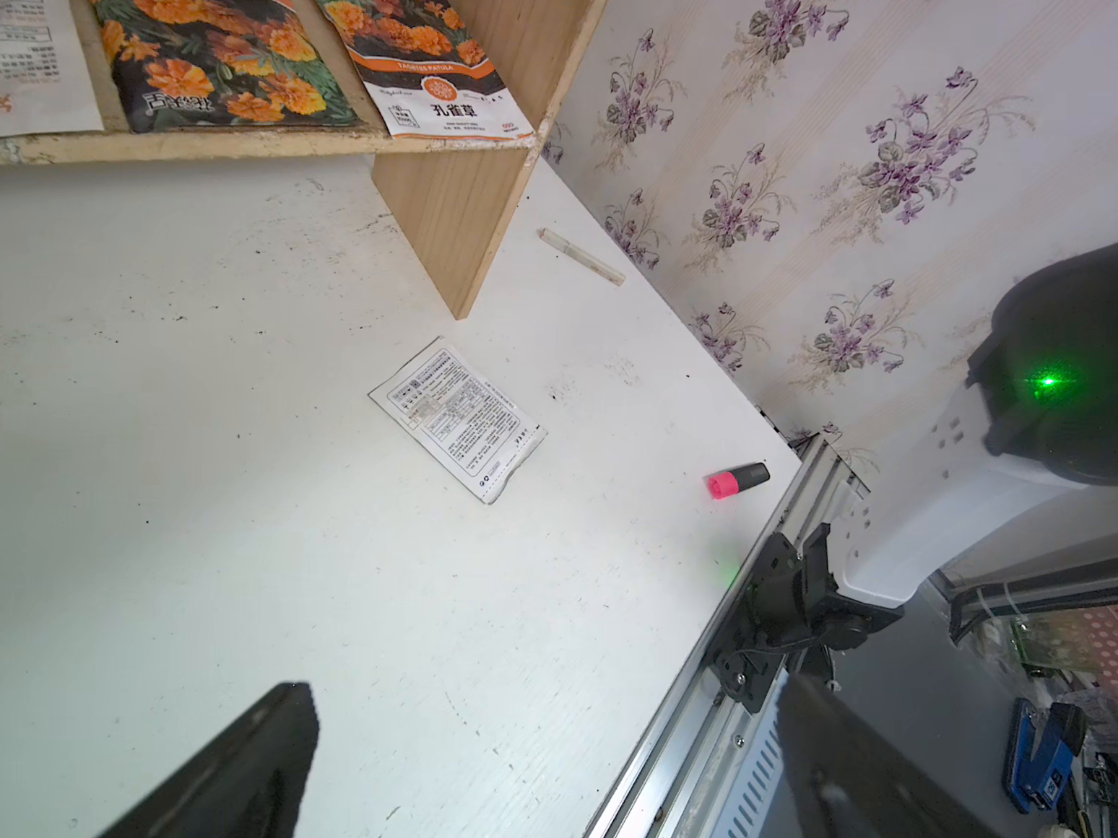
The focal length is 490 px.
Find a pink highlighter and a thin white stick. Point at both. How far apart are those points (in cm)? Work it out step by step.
Pink highlighter: pixel (738, 479), depth ≈ 59.9 cm
Thin white stick: pixel (550, 236), depth ≈ 65.9 cm
Difference across the image ≈ 38.1 cm
Depth difference = 65.9 - 59.9 = 6.0 cm
Straight-line distance = √(difference across the image² + depth difference²) = √(38.1² + 6.0²) = 38.6 cm
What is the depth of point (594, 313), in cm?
63.8
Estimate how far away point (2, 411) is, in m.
0.33
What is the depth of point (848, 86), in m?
0.57
